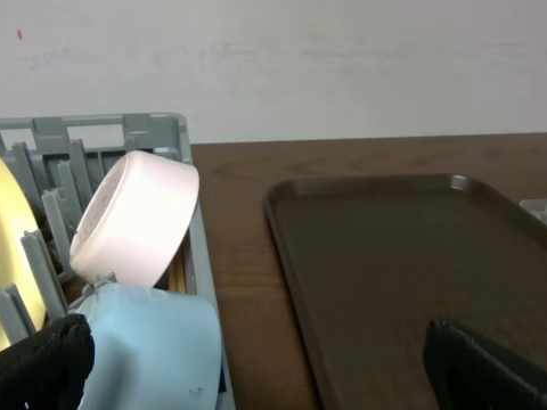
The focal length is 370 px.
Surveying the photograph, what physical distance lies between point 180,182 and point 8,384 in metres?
0.199

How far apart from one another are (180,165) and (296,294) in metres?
0.144

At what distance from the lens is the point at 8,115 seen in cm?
52.2

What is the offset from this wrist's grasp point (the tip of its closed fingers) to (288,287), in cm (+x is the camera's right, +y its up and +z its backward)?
(1.9, -3.9, -23.0)

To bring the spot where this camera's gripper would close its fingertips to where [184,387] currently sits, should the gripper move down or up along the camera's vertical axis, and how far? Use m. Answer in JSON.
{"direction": "down", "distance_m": 0.034}

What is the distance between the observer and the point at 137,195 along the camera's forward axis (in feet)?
0.785

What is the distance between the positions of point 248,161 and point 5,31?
0.369m

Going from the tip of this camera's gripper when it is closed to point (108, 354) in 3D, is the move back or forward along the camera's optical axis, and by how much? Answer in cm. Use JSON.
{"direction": "forward", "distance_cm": 3.4}

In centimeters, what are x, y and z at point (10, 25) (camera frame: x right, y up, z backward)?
(-34.7, 23.7, -46.7)

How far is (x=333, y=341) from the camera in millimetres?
285

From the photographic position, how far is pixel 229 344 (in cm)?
28.1

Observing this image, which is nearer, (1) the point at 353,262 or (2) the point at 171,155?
(1) the point at 353,262

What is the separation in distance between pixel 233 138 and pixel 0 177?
38.2 cm

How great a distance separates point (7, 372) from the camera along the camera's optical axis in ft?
0.218

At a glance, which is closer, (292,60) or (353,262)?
(353,262)

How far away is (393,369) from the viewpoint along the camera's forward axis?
0.268 m

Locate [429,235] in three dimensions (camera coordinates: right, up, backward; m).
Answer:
(0.169, -0.033, -0.410)

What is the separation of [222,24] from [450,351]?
20.97 inches

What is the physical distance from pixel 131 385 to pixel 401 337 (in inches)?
8.88

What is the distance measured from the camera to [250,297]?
0.322 m

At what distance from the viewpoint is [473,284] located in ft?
1.143

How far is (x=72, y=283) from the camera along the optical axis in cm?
31.2

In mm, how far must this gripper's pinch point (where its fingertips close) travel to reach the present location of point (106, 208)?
186

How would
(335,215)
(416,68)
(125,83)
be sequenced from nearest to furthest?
(335,215)
(125,83)
(416,68)

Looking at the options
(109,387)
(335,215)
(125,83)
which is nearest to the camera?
(109,387)

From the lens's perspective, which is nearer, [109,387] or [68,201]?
[109,387]

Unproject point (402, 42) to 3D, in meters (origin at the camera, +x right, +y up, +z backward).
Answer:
(0.200, 0.253, -0.582)
